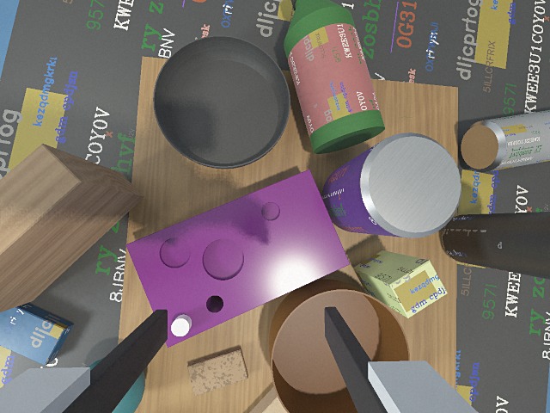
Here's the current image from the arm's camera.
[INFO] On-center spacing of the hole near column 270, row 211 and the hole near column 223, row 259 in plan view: 6.1 centimetres
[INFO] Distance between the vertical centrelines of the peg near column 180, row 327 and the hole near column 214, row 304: 3.1 centimetres
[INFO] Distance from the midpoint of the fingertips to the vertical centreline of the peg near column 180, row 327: 7.2 centimetres
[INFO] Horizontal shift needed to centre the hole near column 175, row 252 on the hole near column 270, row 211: 9.3 centimetres
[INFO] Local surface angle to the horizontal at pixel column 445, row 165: 0°
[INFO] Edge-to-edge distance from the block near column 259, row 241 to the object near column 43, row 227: 3.1 centimetres
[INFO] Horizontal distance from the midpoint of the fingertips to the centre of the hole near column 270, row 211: 5.8 centimetres
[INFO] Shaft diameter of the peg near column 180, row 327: 1.5 centimetres
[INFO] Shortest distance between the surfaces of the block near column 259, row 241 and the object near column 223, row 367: 3.3 centimetres
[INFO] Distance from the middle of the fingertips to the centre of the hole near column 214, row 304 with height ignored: 4.1 centimetres
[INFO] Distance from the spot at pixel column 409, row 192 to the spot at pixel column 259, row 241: 12.9 centimetres
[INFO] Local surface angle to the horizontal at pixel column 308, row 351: 0°
